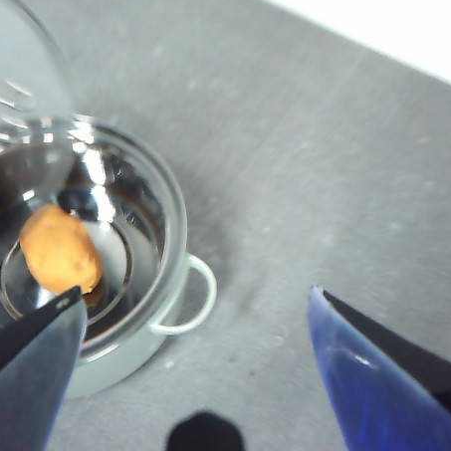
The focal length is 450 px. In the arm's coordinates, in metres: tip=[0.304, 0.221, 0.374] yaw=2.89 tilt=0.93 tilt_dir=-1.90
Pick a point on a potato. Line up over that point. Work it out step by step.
Potato: pixel (62, 251)
Where the gripper would land: (157, 430)
Error right in the image ≈ -0.095 m
Error up in the image ≈ 0.130 m
Image right, in the arm's axes = (cos(yaw), sin(yaw)) = (cos(2.89), sin(2.89)) = (-0.969, 0.249)
Image up, in the arm's axes = (-sin(yaw), cos(yaw)) = (-0.249, -0.969)
Move = error right × image right + error up × image up = -0.095 × (-0.969, 0.249) + 0.130 × (-0.249, -0.969) = (0.060, -0.150) m
New position = tip + move = (0.304, 0.221) + (0.060, -0.150) = (0.364, 0.071) m
Distance to move = √(0.060² + (-0.150)²) = 0.162 m
Lined up already (within 0.02 m)? 0.162 ≥ 0.02, so no
